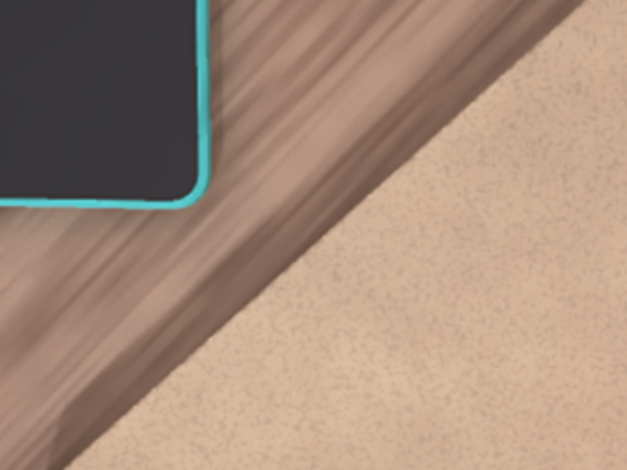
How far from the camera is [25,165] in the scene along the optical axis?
217mm

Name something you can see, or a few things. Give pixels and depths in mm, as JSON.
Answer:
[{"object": "box", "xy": [561, 436], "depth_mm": 196}]

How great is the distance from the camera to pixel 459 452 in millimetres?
199

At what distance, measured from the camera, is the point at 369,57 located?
0.707ft

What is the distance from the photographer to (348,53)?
0.216 meters
